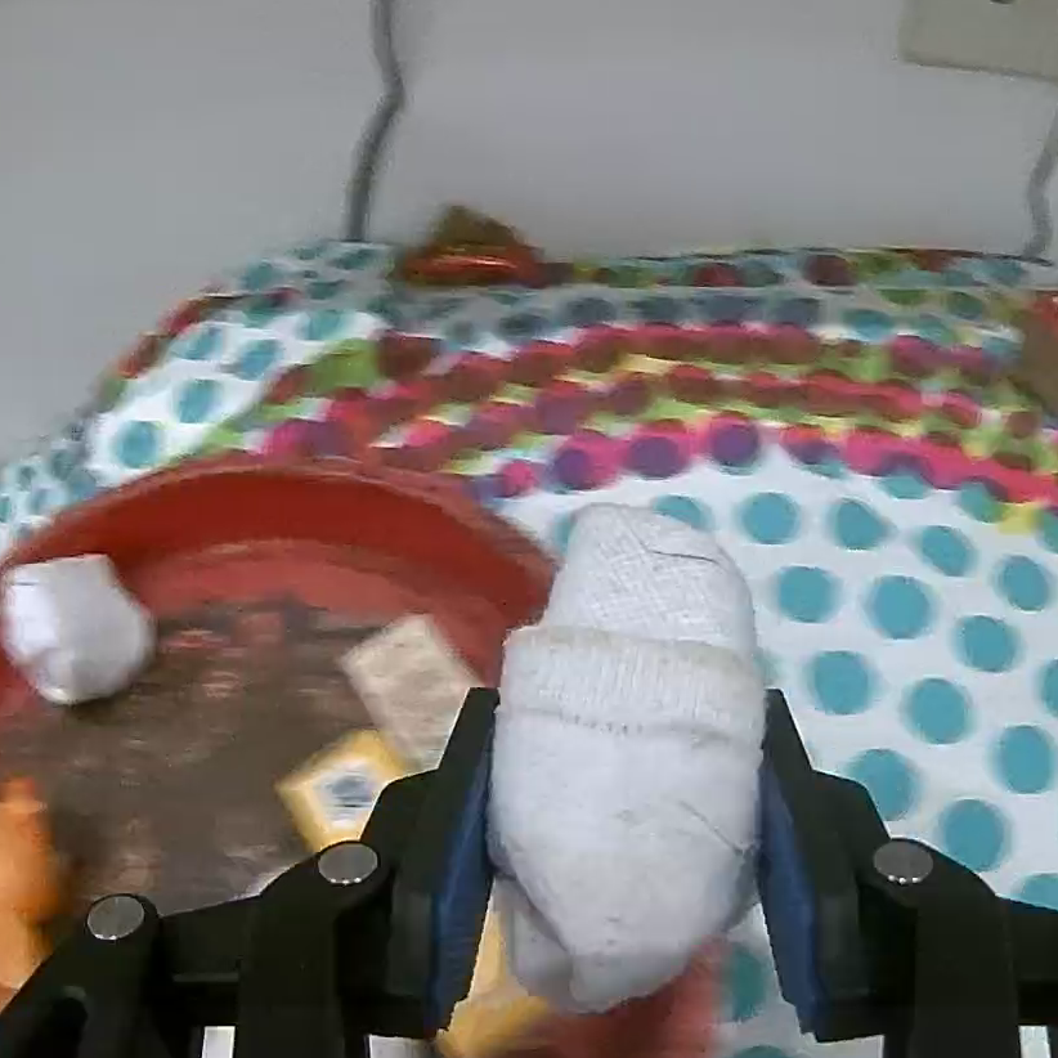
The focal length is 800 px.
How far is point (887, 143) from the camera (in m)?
0.366
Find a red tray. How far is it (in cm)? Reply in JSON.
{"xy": [204, 539], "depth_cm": 29.5}
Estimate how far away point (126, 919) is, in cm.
6.4
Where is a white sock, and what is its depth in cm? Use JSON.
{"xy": [632, 703], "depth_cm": 10.2}
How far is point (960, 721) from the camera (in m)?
0.239
